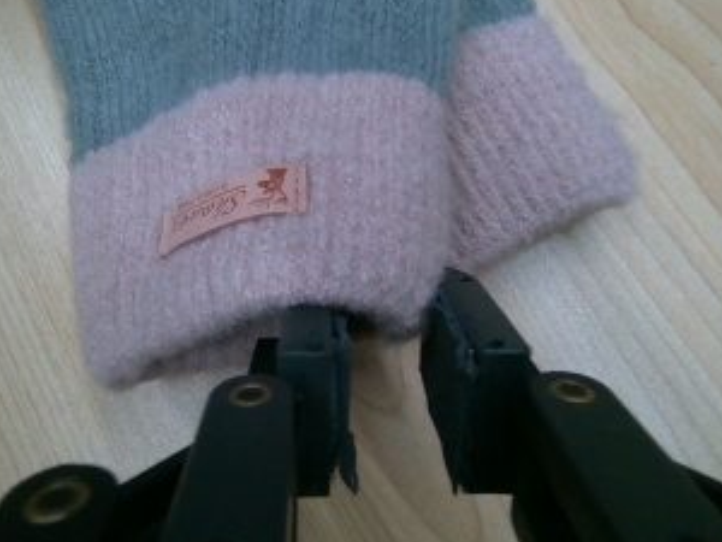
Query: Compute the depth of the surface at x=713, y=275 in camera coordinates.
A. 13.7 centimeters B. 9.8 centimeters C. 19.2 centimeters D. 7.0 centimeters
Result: A
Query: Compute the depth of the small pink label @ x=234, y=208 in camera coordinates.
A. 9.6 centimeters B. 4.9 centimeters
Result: A
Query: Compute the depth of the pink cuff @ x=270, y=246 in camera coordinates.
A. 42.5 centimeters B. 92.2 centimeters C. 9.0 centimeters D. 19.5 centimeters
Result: C
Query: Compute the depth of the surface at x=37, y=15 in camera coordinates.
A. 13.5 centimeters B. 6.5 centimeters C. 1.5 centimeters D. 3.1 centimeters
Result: A
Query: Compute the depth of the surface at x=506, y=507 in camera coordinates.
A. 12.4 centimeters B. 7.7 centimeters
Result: A
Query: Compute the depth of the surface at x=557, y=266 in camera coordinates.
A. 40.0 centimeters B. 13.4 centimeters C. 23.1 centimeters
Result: B
